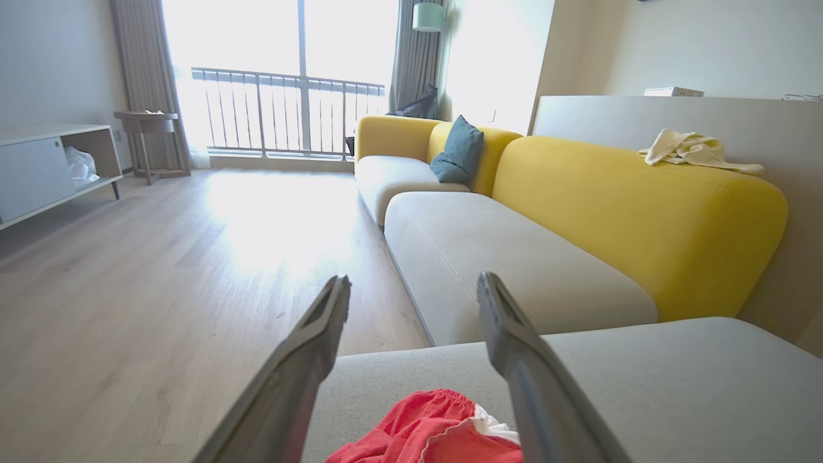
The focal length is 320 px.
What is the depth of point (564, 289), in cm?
76.8
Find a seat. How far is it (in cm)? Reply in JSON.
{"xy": [643, 385], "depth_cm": 48.4}
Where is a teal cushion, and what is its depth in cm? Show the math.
Pixel: (458, 150)
Endpoints: (446, 183), (478, 129)
Size in pixels = √((478 - 446)² + (183 - 129)²) = 63 px
True size ≈ 32.7 cm
Distance = focal length × true size / size in pixels = 320 × 32.7 / 63 = 166.1 cm
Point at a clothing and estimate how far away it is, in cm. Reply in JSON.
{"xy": [437, 430], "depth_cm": 29.3}
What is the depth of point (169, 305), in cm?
114.8
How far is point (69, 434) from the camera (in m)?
0.679
